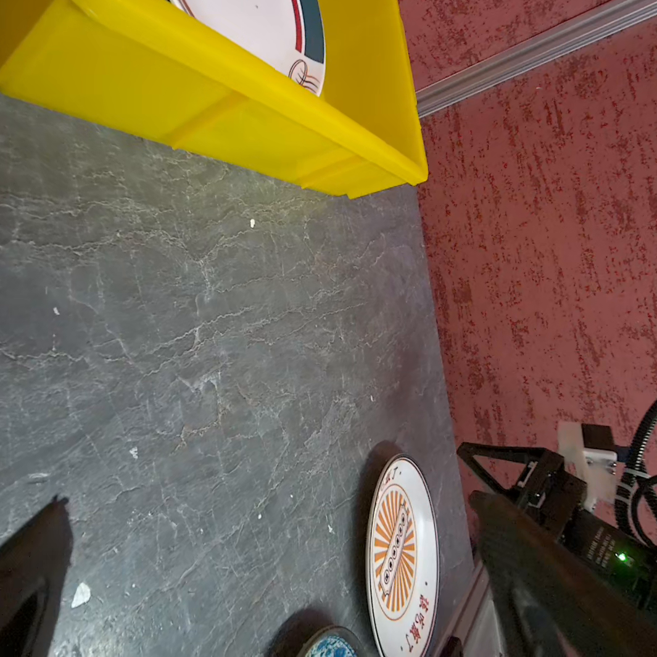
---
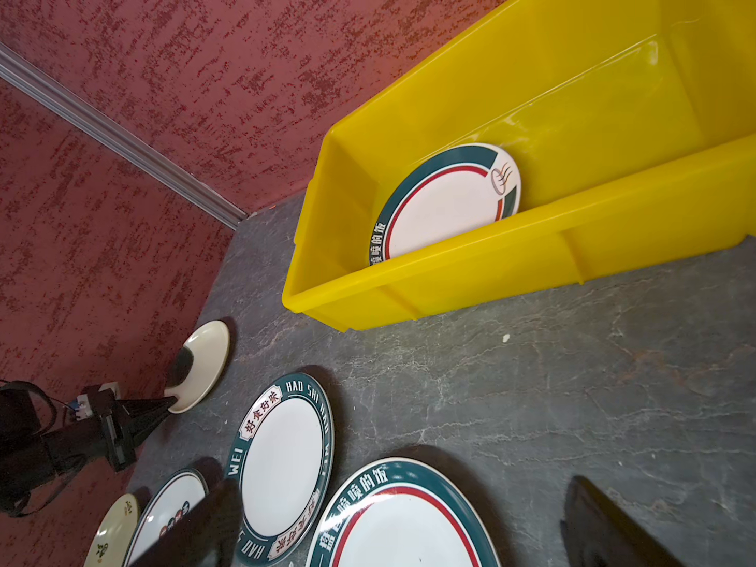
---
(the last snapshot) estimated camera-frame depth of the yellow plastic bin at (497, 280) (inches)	11
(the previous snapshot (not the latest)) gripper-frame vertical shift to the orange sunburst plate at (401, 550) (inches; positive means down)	+13
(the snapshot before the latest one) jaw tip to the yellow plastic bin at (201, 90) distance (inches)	7
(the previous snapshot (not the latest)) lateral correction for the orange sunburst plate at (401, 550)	right
